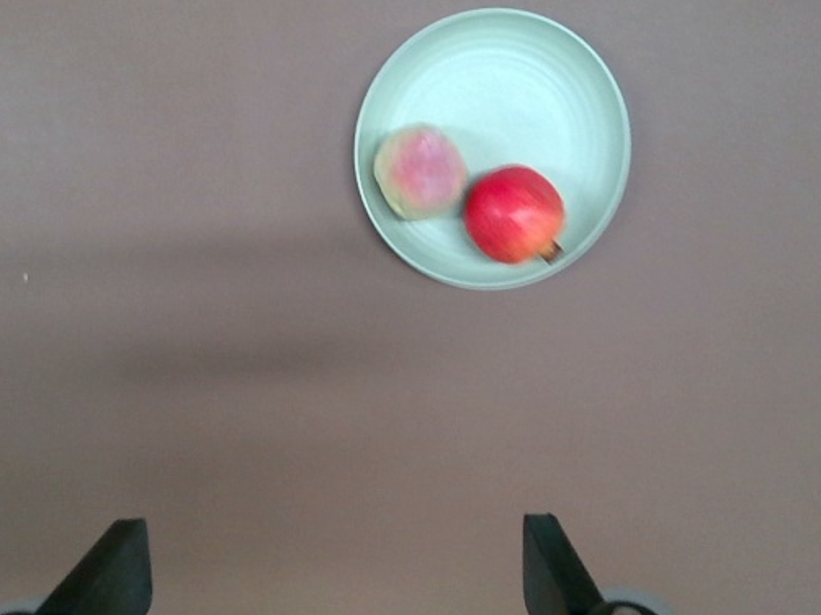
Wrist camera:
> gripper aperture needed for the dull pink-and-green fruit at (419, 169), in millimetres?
64 millimetres
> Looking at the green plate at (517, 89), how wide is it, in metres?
0.23 metres
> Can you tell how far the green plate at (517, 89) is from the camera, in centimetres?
53 centimetres
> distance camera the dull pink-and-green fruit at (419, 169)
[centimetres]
48 centimetres
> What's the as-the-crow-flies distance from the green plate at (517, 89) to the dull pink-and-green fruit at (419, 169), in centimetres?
12 centimetres
